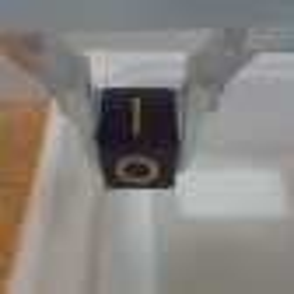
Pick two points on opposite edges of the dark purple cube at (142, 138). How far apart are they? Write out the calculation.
Actual size ≈ 3.9 cm
Opposite edges: (96, 138), (176, 138)
Apparent size = 176 - 96 = 80 px
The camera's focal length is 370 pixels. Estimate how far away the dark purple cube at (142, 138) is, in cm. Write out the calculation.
Distance from the camera = focal length · actual size / apparent size = 370 · 3.9 / 80 = 18.0 cm
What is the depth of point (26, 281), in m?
0.171
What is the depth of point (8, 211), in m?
0.306
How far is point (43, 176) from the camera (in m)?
0.214
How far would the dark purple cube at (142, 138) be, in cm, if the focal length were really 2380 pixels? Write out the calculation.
Distance from the camera = focal length · actual size / apparent size = 2380 · 3.9 / 80 = 116.0 cm
